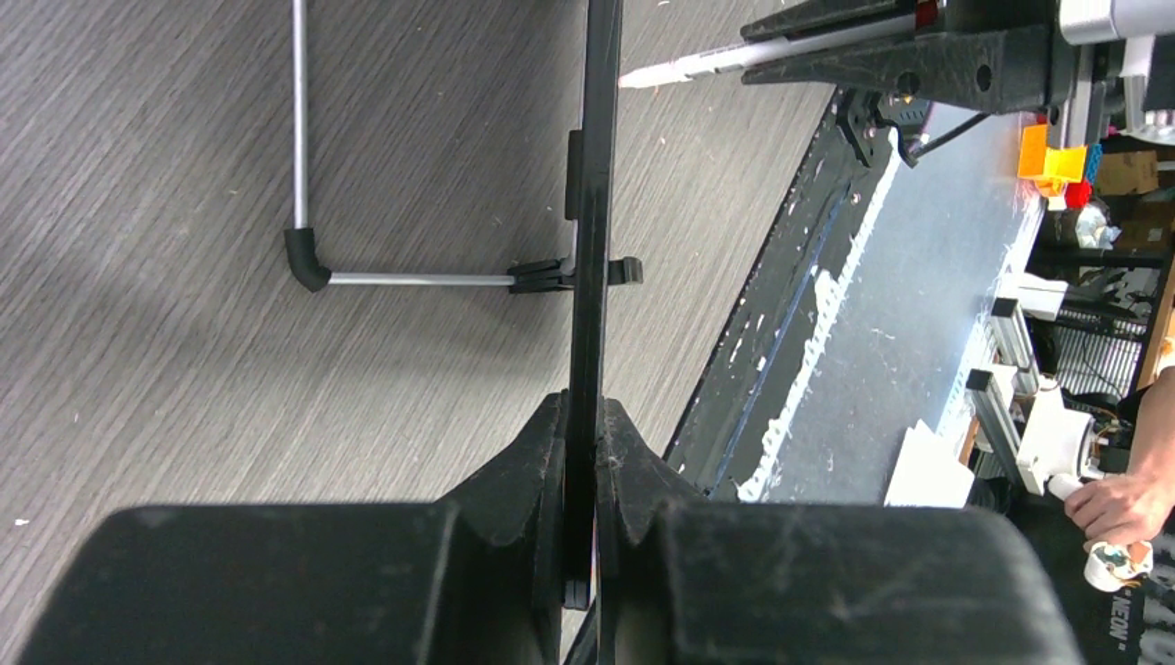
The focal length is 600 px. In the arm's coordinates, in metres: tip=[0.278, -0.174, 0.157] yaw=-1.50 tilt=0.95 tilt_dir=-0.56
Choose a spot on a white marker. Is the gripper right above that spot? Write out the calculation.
White marker: at (740, 56)
Spot straight below the gripper: (367, 337)
Offset right in the picture ≈ 0.126 m
Offset up in the picture ≈ 0.117 m
Picture right, in the arm's axes = (cos(yaw), sin(yaw)) = (cos(-1.50), sin(-1.50)) = (0.071, -0.997)
Picture up, in the arm's axes = (-sin(yaw), cos(yaw)) = (0.997, 0.071)
Move = offset right × picture right + offset up × picture up = 0.126 × (0.071, -0.997) + 0.117 × (0.997, 0.071) = (0.126, -0.117) m
Goal = tip + move = (0.278, -0.174) + (0.126, -0.117) = (0.404, -0.291) m
Distance to move = √(0.126² + (-0.117)²) = 0.172 m
Lined up (within 0.02 m)? 0.172 ≥ 0.02, so no
